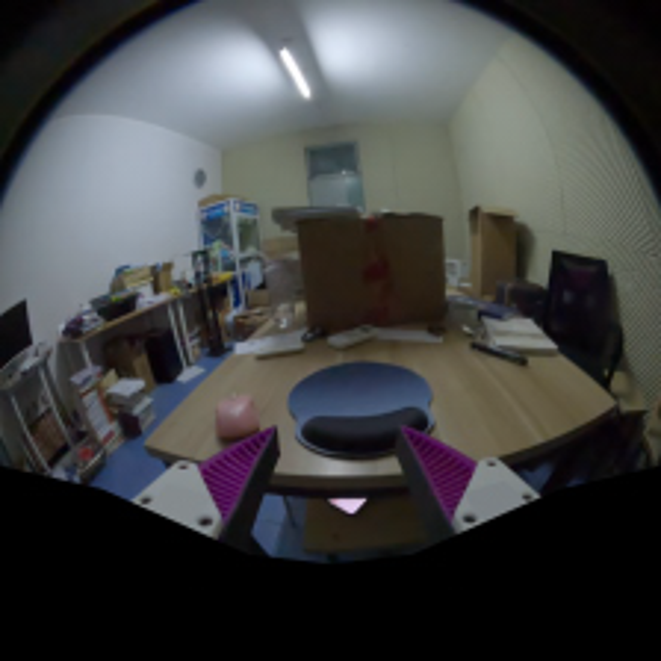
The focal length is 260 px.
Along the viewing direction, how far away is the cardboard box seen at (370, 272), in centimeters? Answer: I'd say 68.9 centimeters.
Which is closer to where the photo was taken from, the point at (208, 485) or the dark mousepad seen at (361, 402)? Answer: I'd say the point at (208, 485).
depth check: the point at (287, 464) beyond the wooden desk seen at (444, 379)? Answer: no
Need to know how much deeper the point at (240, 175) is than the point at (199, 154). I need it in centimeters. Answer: 78.4 centimeters, approximately.
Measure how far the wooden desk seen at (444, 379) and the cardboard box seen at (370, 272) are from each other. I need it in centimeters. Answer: About 37.2 centimeters.
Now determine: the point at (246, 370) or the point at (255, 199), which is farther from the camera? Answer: The point at (255, 199) is the farther one.
